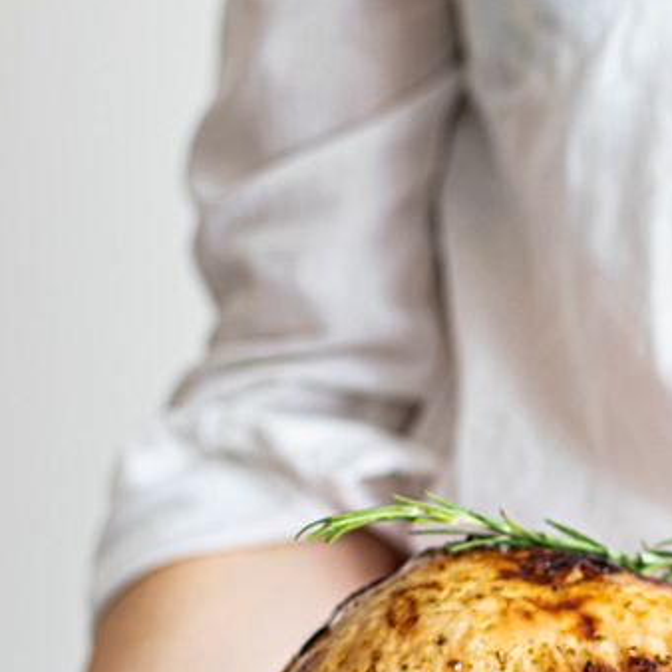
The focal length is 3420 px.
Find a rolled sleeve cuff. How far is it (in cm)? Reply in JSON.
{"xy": [243, 492], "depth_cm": 125.7}
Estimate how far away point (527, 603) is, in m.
0.96
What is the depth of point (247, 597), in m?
1.21
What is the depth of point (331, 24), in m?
1.27
